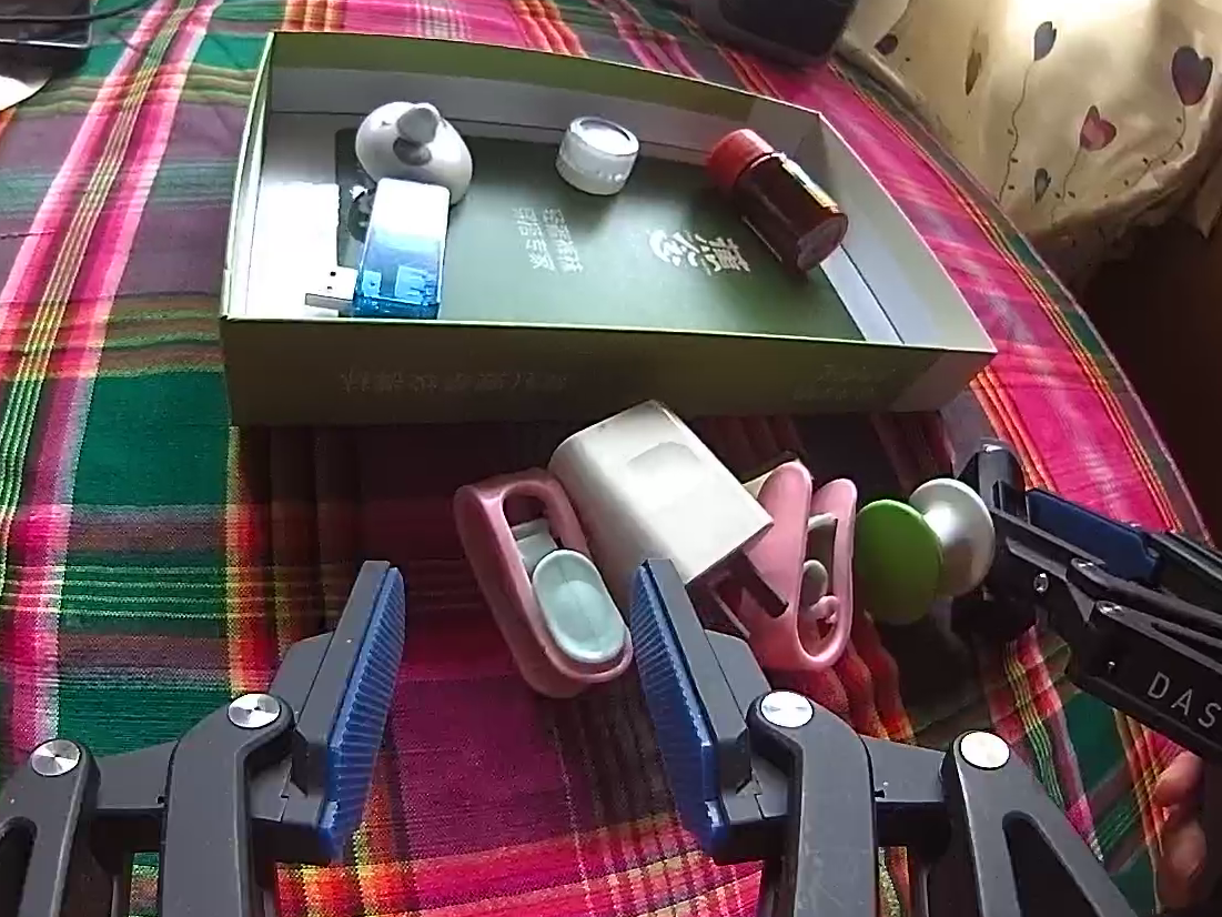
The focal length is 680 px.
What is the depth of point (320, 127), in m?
0.228
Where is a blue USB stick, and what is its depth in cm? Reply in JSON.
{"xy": [404, 254], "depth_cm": 17.4}
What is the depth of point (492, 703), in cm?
12.8
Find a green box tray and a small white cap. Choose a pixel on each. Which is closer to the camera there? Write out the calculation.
Green box tray: pixel (604, 376), depth ~ 15.9 cm
Small white cap: pixel (598, 154), depth ~ 22.9 cm
Comparison: 15.9 < 22.9
Answer: green box tray
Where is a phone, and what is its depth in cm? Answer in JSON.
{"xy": [16, 10], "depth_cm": 21.7}
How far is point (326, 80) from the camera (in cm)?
22.3
